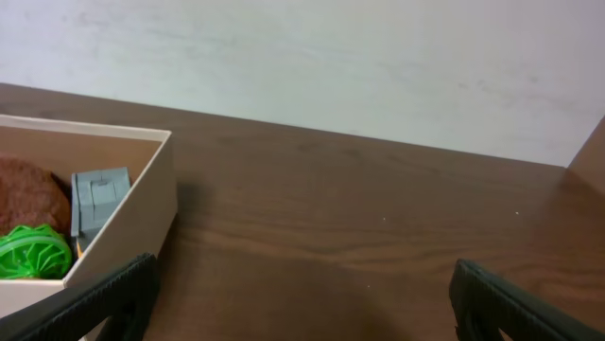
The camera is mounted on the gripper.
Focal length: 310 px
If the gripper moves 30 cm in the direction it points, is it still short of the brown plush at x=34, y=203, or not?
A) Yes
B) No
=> B)
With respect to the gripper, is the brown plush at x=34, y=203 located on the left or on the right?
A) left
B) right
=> A)
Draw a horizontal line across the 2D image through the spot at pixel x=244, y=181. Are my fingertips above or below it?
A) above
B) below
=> B)
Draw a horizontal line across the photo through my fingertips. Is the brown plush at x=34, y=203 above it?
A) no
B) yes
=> B)
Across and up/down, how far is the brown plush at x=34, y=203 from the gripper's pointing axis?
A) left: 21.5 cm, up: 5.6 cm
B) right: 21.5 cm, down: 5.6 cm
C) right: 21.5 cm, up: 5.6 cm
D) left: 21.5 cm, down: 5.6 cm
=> D)
